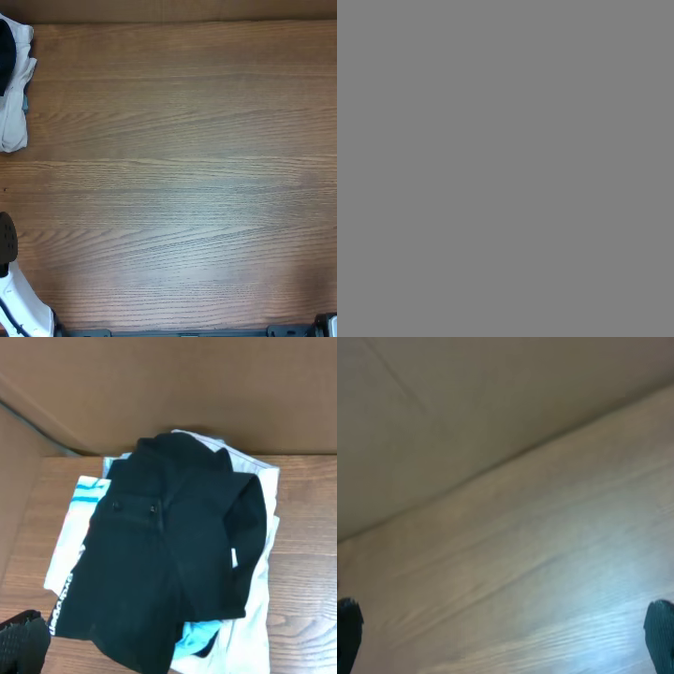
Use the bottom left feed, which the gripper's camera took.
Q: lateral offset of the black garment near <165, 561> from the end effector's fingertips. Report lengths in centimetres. 4.1 centimetres to the left.
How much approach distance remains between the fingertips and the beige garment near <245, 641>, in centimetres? Around 23.7 centimetres.
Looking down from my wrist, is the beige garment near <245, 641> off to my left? No.
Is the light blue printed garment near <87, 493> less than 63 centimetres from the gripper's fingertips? Yes.
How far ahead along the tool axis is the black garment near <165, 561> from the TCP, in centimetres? Around 20.6 centimetres.
